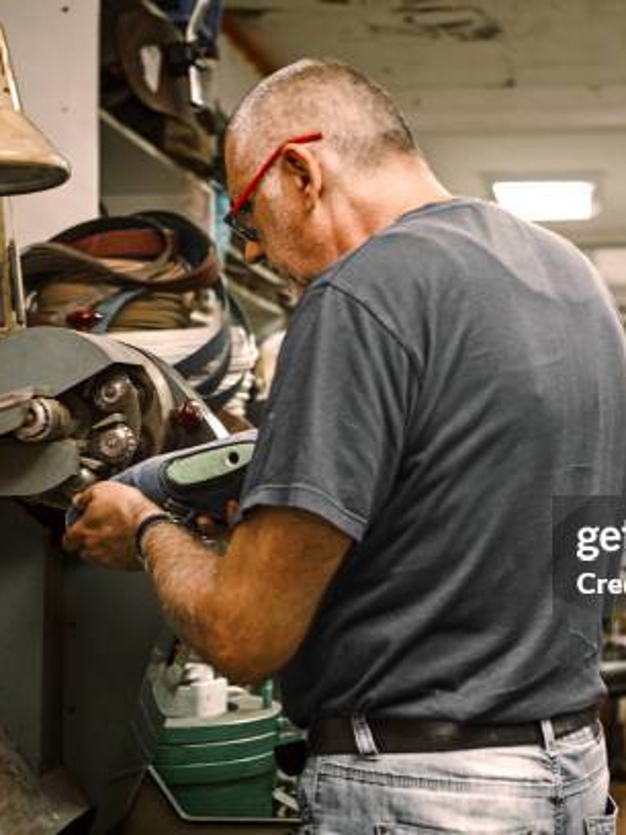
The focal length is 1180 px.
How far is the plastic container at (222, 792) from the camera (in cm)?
201.2
